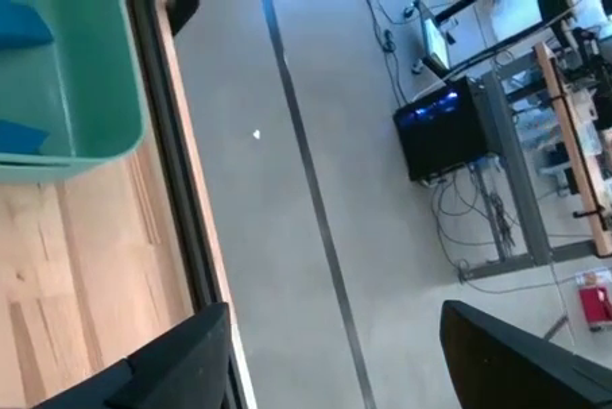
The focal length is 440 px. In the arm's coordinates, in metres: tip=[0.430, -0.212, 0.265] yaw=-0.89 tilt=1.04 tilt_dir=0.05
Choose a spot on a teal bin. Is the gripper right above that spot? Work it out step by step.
Teal bin: pixel (65, 85)
Where the gripper would land: (21, 389)
Offset right in the picture: about -0.027 m, ignoring height (the point only appears right of the landing spot because of the viewpoint)
Offset up in the picture: about 0.230 m
Picture right, in the arm's axes = (cos(yaw), sin(yaw)) = (cos(-0.89), sin(-0.89)) = (0.629, -0.777)
Picture up, in the arm's axes = (-sin(yaw), cos(yaw)) = (0.777, 0.629)
Move = offset right * picture right + offset up * picture up = -0.027 * (0.629, -0.777) + 0.230 * (0.777, 0.629) = (0.162, 0.166) m
New position = tip + move = (0.430, -0.212) + (0.162, 0.166) = (0.592, -0.046) m
Length of the move = sqrt(0.162^2 + 0.166^2) = 0.232 m
Lined up (within 0.02 m)? 0.232 >= 0.02, so no
